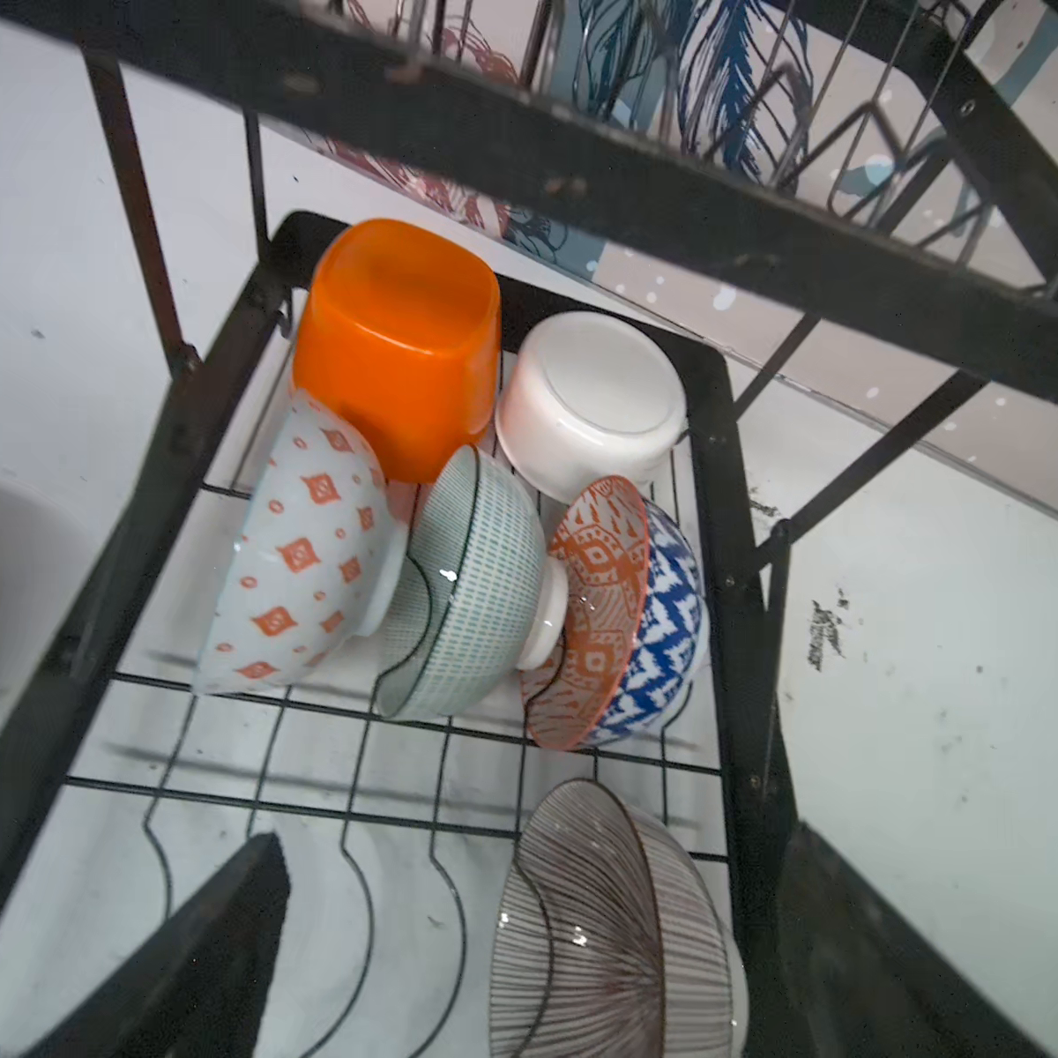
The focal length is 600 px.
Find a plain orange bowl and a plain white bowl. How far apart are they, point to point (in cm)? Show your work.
Plain orange bowl: pixel (398, 349), depth: about 26.7 cm
Plain white bowl: pixel (590, 404), depth: about 31.8 cm
Offset in the image plane: about 9.1 cm
Depth offset = 31.8 - 26.7 = 5.1 cm
Distance = sqrt(offset in the image plane^2 + depth offset^2) = sqrt(9.1^2 + 5.1^2) = 10.4 cm
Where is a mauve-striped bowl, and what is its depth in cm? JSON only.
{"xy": [607, 935], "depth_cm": 24.1}
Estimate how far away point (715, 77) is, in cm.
42.0
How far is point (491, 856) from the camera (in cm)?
26.5
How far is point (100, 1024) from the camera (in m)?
0.06
